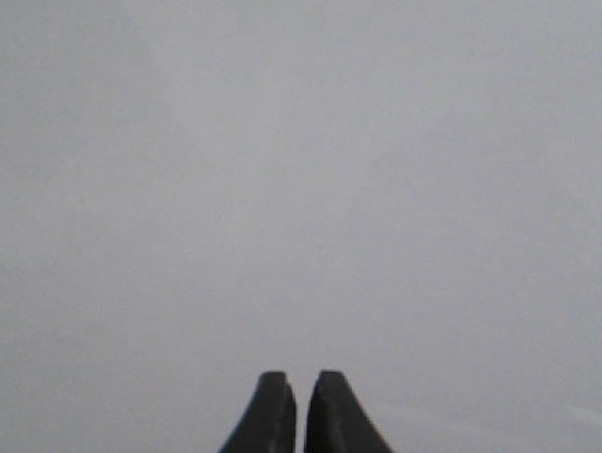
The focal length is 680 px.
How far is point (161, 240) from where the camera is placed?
30.4 centimetres

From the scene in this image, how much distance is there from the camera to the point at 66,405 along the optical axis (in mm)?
299

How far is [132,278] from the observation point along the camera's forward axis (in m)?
0.30

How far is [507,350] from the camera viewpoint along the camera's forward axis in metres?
0.30

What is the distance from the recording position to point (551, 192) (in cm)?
31.0

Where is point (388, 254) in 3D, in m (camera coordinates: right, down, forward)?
(0.039, 0.012, 0.304)

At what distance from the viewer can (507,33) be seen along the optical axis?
1.044 feet

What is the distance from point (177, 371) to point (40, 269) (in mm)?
76

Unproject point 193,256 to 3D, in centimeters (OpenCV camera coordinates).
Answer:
(-4.8, 1.4, 30.4)

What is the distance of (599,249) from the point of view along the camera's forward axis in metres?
0.31

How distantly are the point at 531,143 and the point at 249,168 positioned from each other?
12.9 cm

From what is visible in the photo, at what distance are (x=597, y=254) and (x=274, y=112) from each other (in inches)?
6.31

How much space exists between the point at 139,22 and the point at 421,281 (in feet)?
0.57

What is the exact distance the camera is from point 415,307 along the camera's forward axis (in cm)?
30.2

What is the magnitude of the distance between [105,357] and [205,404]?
1.92 inches

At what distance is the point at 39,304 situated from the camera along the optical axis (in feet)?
0.99

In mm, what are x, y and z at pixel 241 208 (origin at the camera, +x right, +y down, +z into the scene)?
(-27, -8, 306)

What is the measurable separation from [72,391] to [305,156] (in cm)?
14.6
